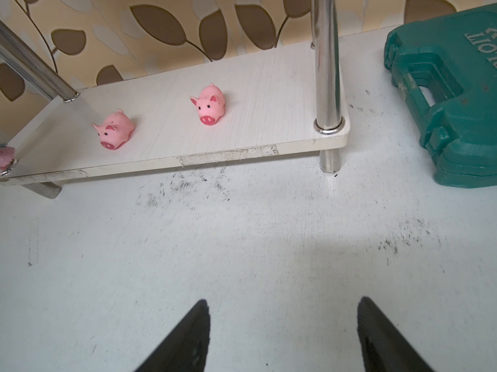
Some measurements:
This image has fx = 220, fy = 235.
**Question:** Which half of the photo could be discarded by mistake without losing the part of the green tool case at 496,58, left or right?
**Answer:** Left

**Question:** Suppose the image is mirrored across its horizontal midline. Is the green tool case at 496,58 then right or left of centre?
**Answer:** Right

